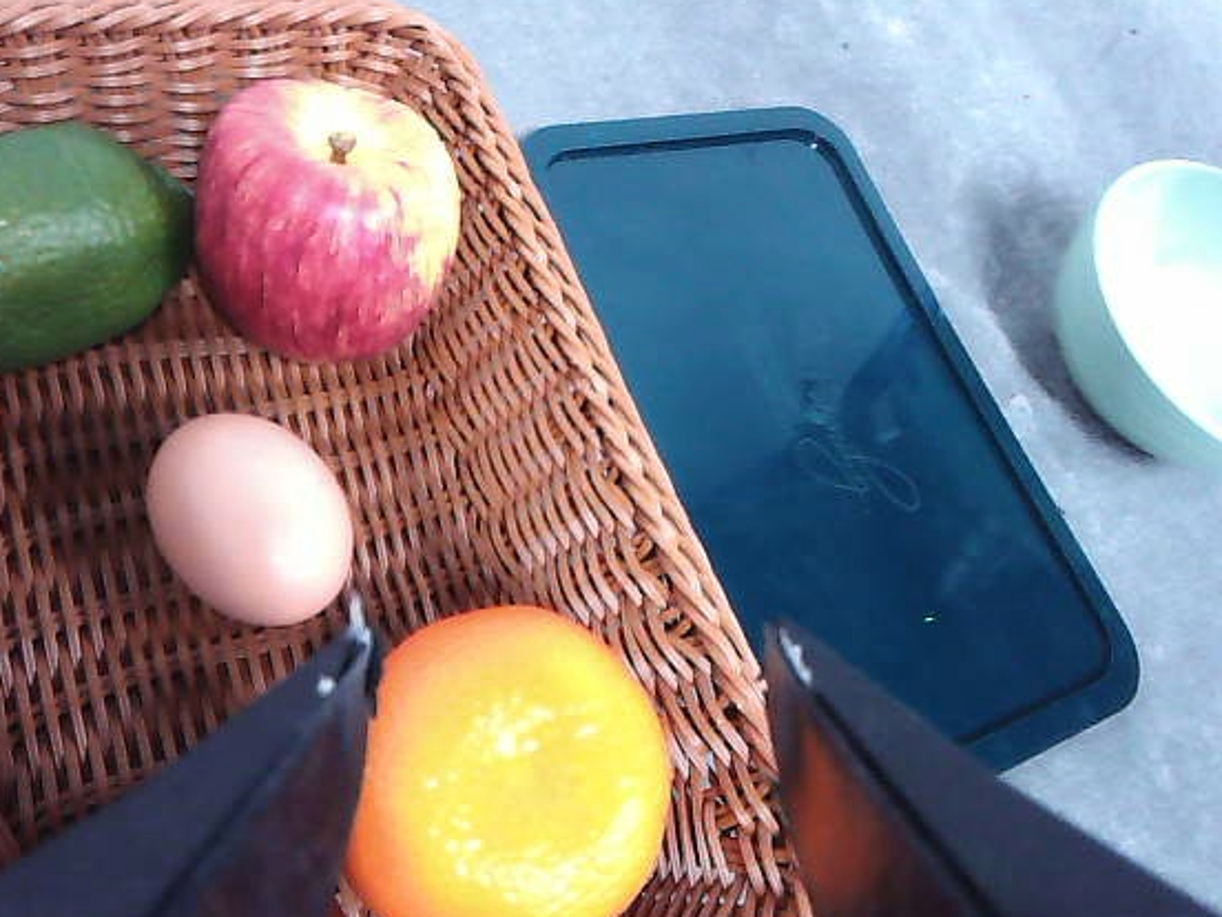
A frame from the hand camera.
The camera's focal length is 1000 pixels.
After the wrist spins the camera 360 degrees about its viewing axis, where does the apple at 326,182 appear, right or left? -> left
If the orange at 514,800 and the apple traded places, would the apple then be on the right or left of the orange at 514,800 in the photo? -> right
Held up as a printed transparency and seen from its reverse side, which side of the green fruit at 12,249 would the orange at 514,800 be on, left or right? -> left
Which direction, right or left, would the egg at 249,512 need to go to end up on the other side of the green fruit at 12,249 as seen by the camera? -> left
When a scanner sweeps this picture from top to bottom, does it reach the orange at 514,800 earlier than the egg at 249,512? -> no
